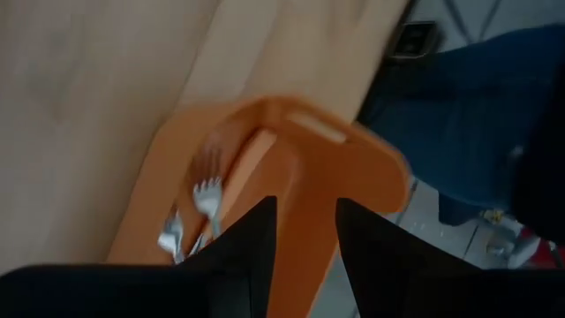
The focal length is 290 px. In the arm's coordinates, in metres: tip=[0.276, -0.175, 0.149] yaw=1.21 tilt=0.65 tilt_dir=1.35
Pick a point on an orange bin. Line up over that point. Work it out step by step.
Orange bin: at (301, 157)
Going straight down, the gripper lands at: (180, 144)
Offset right in the image ≈ 0.120 m
Offset up in the image ≈ -0.027 m
Image right, in the arm's axes = (cos(yaw), sin(yaw)) = (cos(1.21), sin(1.21)) = (0.353, 0.936)
Image up, in the arm's axes = (-sin(yaw), cos(yaw)) = (-0.936, 0.353)
Move = offset right × image right + offset up × image up = 0.120 × (0.353, 0.936) + (-0.027) × (-0.936, 0.353) = (0.068, 0.103) m
Target = tip + move = (0.276, -0.175) + (0.068, 0.103) = (0.344, -0.072) m
Distance to move = √(0.068² + 0.103²) = 0.123 m
Lined up before moving (within 0.02 m)? 0.123 ≥ 0.02, so no
